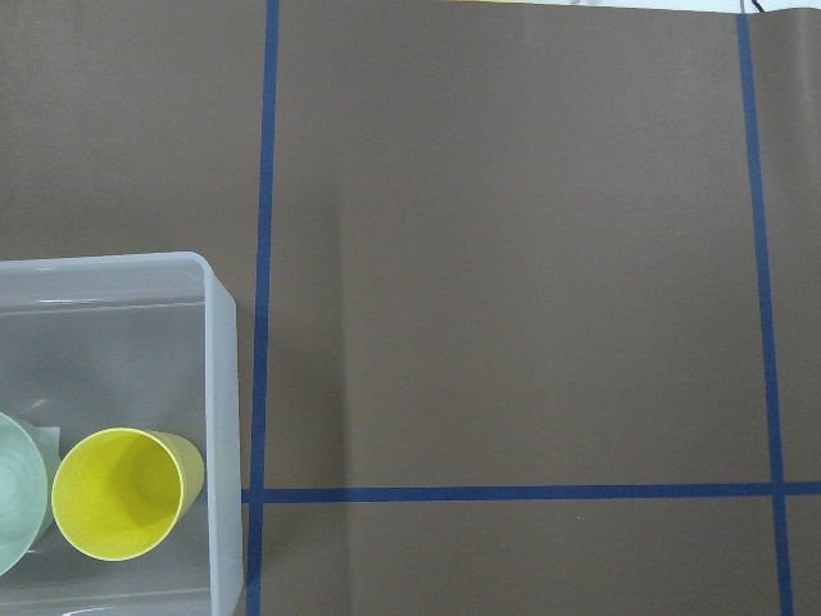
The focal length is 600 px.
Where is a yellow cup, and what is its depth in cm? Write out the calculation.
Location: (126, 484)
Endpoints: (73, 448), (173, 527)
Size in the image = √((173 − 73)² + (527 − 448)²) = 127 px
True size ≈ 8.6 cm
Depth = focal length × true size / size in the image = 600 × 8.6 / 127 = 40.6 cm
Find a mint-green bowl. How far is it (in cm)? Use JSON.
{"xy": [30, 461], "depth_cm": 43.3}
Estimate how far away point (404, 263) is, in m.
0.467
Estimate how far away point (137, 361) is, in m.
0.447
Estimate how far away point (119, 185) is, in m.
0.462
